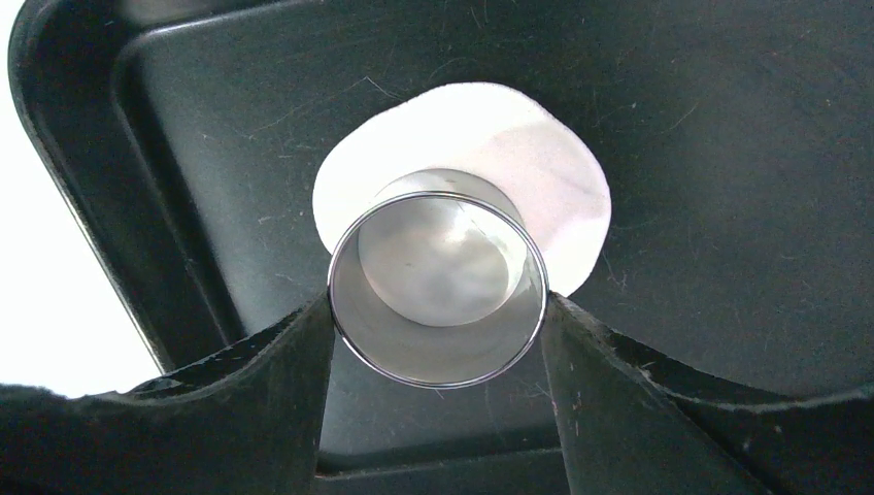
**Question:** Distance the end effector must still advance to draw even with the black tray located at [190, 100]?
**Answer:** It's 5.6 cm.

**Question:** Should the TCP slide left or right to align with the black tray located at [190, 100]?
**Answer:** Easy: left.

